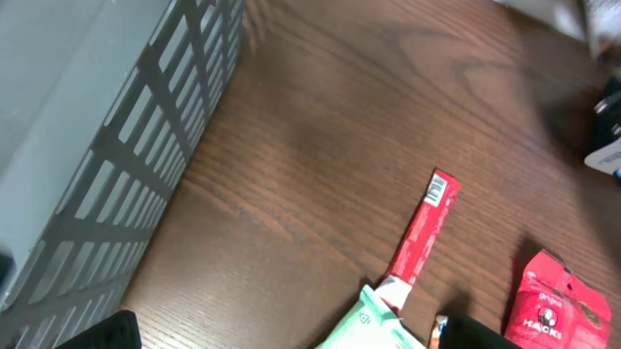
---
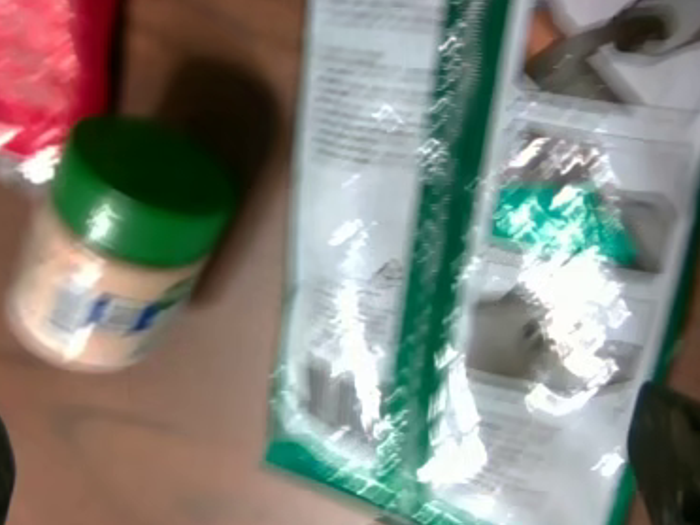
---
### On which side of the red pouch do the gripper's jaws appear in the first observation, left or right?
Left

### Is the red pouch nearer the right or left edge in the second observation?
Left

